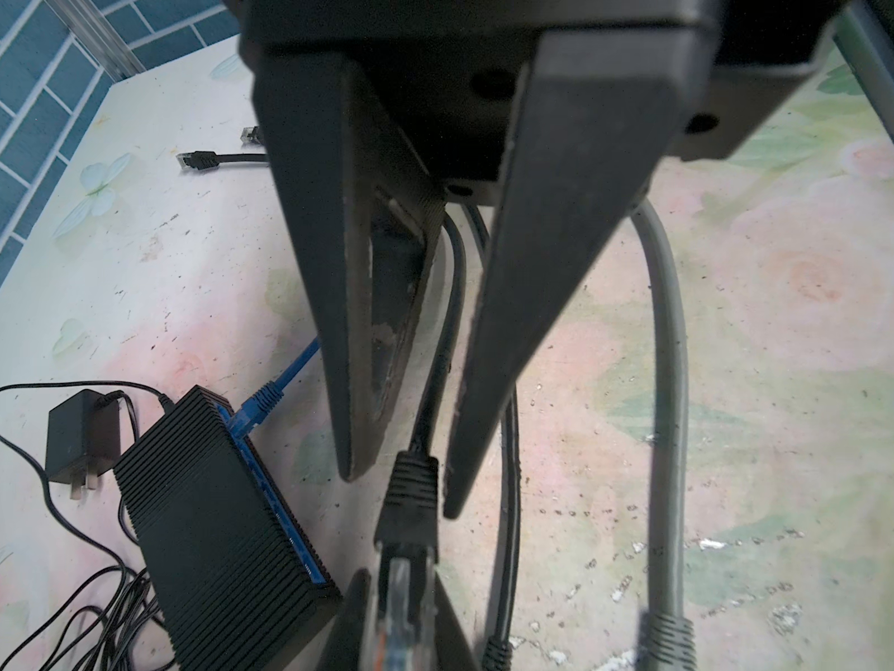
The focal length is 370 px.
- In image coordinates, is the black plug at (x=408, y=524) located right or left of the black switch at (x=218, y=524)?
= right
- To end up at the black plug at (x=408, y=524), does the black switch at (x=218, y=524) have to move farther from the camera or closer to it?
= closer
